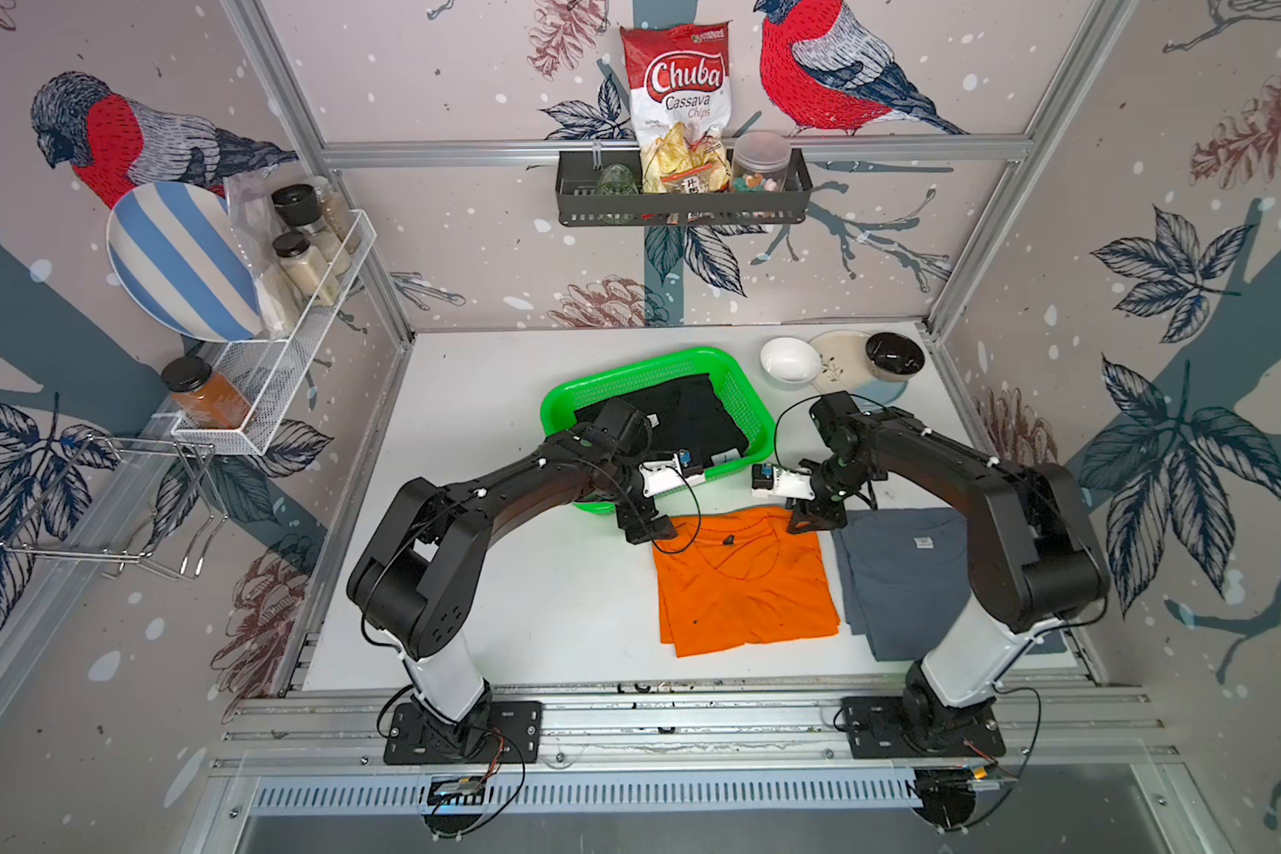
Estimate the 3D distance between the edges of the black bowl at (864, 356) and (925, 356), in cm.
12.6
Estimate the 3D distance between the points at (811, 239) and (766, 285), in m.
0.135
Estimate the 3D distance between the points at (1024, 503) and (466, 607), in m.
0.528
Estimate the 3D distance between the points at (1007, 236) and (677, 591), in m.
0.880
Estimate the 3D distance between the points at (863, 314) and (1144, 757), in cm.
85.7
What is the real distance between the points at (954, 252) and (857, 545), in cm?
66.3
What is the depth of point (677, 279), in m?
1.207
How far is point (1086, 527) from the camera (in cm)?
49.4
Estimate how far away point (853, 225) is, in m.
1.119
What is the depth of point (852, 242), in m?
1.158
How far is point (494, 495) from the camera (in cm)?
52.9
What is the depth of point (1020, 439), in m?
1.021
